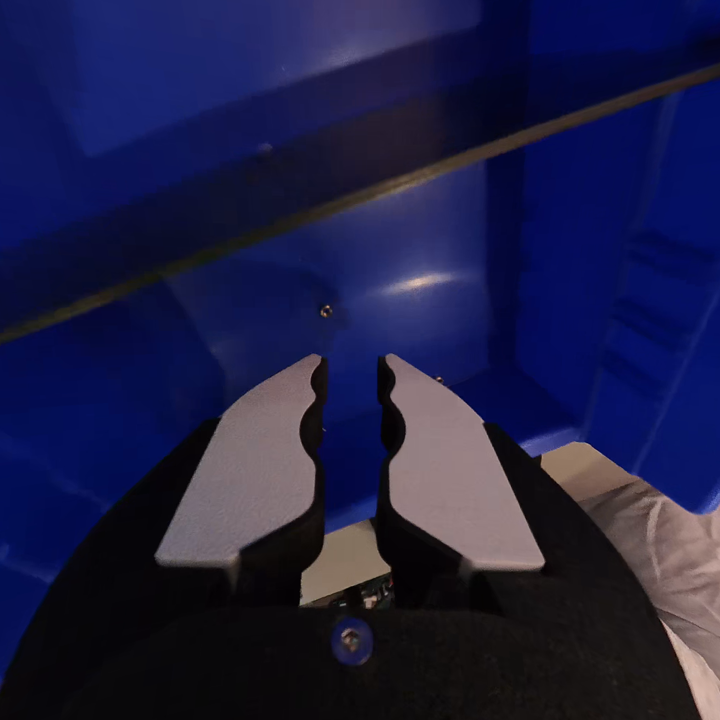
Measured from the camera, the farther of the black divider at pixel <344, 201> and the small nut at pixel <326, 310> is the small nut.
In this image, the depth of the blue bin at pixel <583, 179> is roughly 12.4 centimeters.
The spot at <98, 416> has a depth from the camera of 13.7 centimeters.
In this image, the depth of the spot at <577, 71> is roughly 11.2 centimeters.
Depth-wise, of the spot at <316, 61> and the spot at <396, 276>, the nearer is the spot at <316, 61>.
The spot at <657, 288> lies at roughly 11.5 centimeters from the camera.
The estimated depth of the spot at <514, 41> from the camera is 12.2 centimeters.
